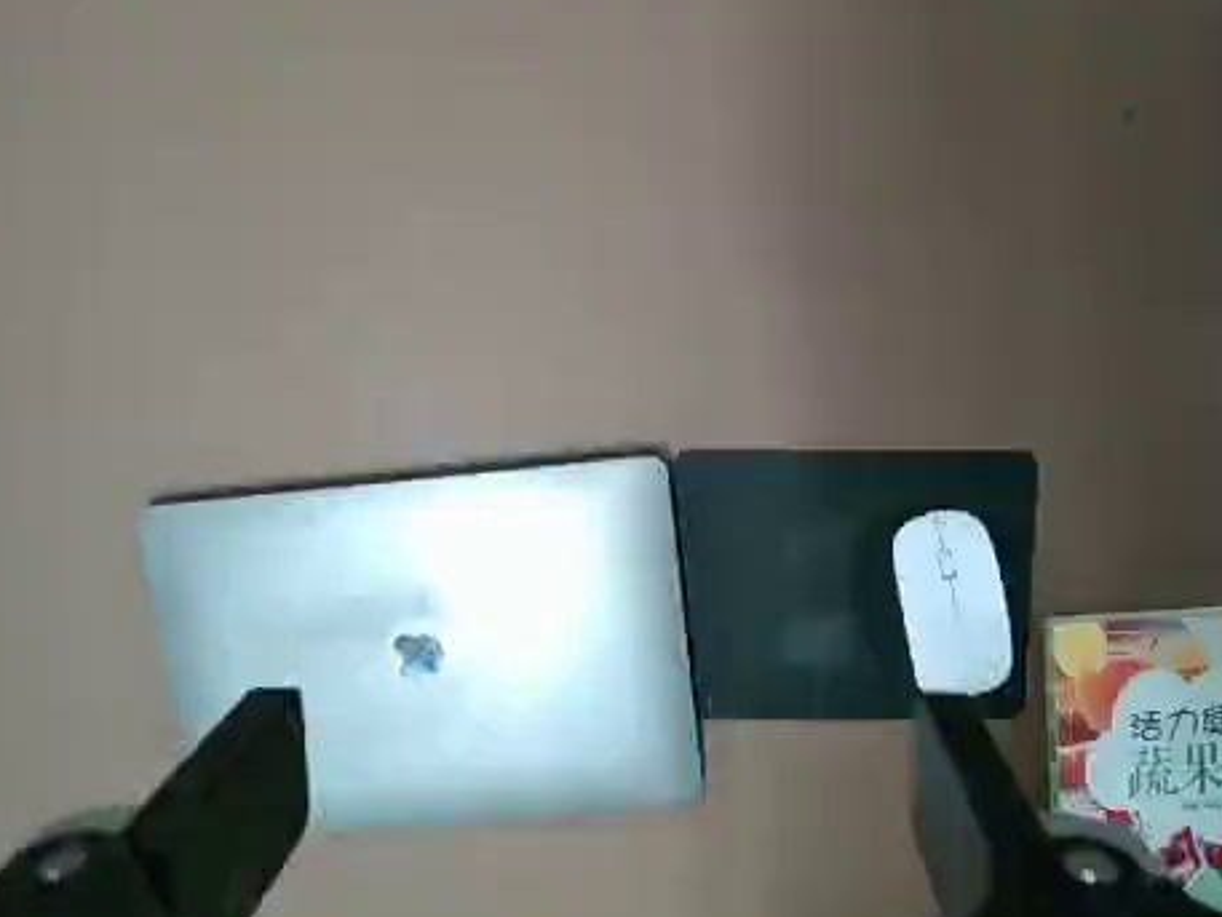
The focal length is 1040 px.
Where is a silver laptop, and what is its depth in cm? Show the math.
Pixel: (474, 629)
Opposite edges: (169, 677), (683, 627)
Apparent span = √((683 - 169)² + (677 - 627)²) = 516 px
Real span ≈ 30.1 cm
Depth = focal length · real span / apparent span = 1040 · 30.1 / 516 = 60.7 cm
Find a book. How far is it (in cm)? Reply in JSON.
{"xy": [1193, 717], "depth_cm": 60.1}
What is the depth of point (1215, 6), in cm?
55.1
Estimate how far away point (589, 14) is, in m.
0.554
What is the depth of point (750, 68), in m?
0.558
